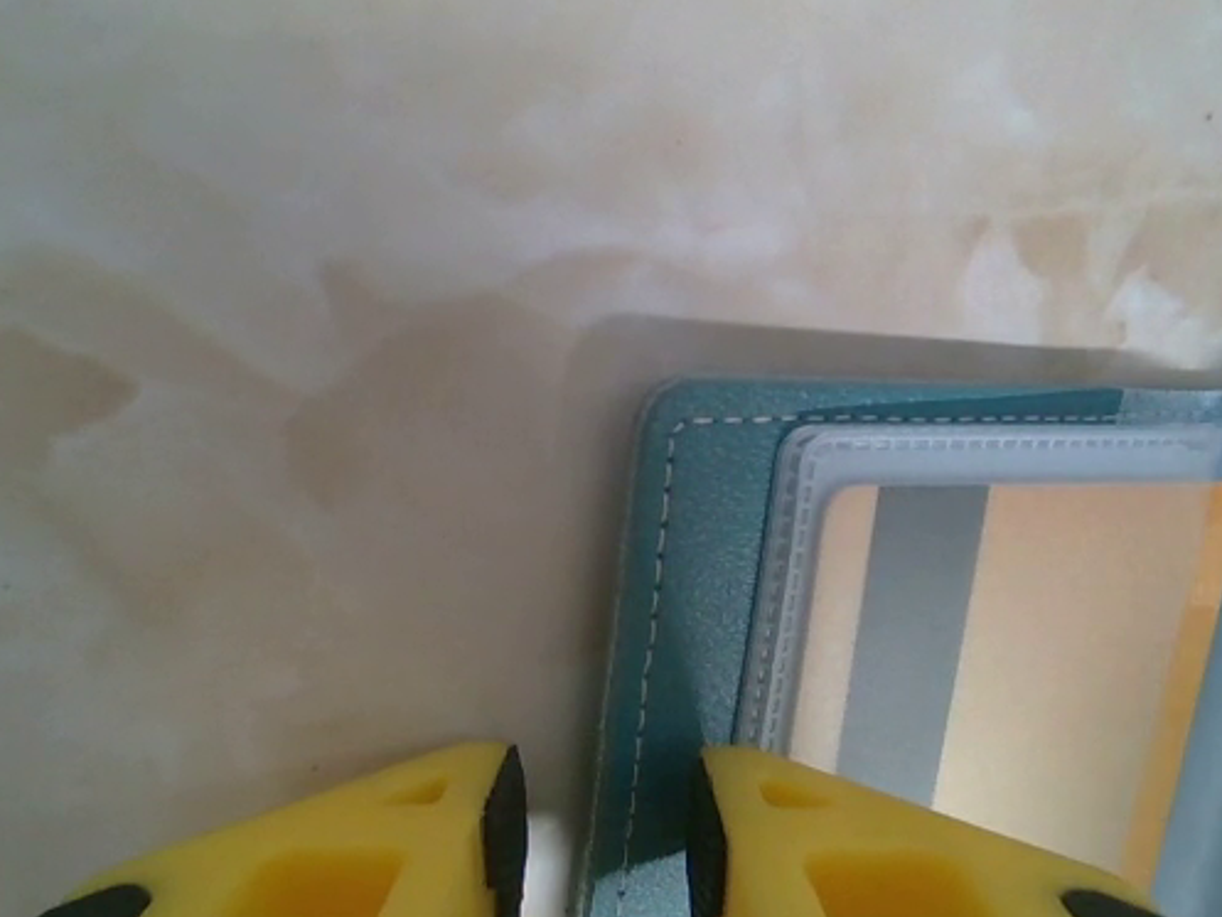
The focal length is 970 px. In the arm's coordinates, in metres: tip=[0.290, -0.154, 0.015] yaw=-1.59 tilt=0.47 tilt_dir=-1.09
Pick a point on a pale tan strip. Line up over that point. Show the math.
Pale tan strip: at (851, 512)
Going straight down, the gripper lands at: (606, 788)
Gap right in the picture ~ 0.022 m
Gap up in the picture ~ 0.027 m
Picture right, in the arm's axes = (cos(yaw), sin(yaw)) = (cos(-1.59), sin(-1.59)) = (-0.019, -1.000)
Picture up, in the arm's axes = (-sin(yaw), cos(yaw)) = (1.000, -0.019)
Move = gap right * picture right + gap up * picture up = 0.022 * (-0.019, -1.000) + 0.027 * (1.000, -0.019) = (0.027, -0.023) m
New position = tip + move = (0.290, -0.154) + (0.027, -0.023) = (0.317, -0.177) m
Length of the move = sqrt(0.027**2 + (-0.023)**2) = 0.035 m
Lined up before the move (within 0.02 m)? 0.035 >= 0.02, so no
